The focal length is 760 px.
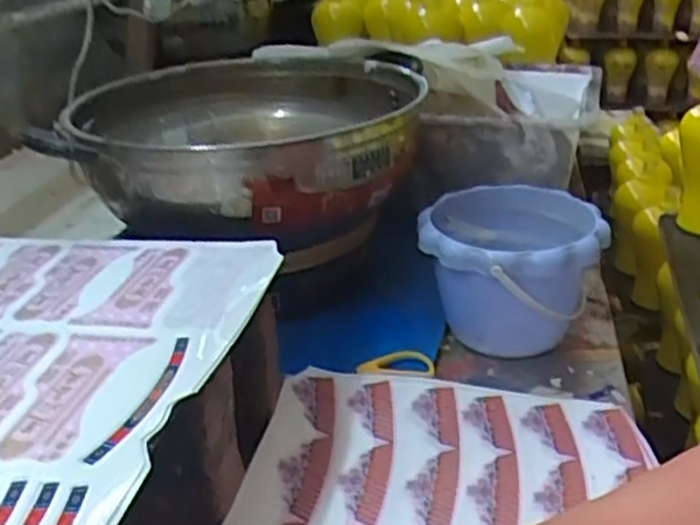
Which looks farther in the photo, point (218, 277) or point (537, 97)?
point (537, 97)

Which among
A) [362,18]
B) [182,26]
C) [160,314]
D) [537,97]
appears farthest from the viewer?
[362,18]

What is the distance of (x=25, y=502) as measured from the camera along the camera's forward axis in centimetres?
34.8

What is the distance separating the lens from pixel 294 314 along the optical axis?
718 mm

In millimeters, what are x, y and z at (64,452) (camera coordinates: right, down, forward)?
(-139, 92, 377)

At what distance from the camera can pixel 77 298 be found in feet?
1.688

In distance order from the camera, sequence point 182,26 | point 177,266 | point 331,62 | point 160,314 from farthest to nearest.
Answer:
1. point 182,26
2. point 331,62
3. point 177,266
4. point 160,314

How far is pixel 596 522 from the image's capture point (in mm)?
286

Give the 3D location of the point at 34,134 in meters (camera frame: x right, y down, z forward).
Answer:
(-0.231, -0.094, 0.569)

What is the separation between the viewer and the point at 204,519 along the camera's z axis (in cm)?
47.9

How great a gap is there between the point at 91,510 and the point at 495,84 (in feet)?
2.366

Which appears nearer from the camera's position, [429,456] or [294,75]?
[429,456]

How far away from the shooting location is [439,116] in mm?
862

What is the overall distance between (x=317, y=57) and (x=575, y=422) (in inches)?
19.90

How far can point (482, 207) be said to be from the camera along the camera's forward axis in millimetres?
727

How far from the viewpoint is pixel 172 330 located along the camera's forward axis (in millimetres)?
469

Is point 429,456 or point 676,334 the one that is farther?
point 676,334

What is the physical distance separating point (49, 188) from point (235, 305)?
25.78 inches

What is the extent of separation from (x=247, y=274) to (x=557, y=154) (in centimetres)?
48.1

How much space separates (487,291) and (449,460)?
140 millimetres

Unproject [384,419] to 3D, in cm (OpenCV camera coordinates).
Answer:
(2.7, 12.1, 58.8)

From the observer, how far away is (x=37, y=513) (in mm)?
342

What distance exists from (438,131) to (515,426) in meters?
0.403
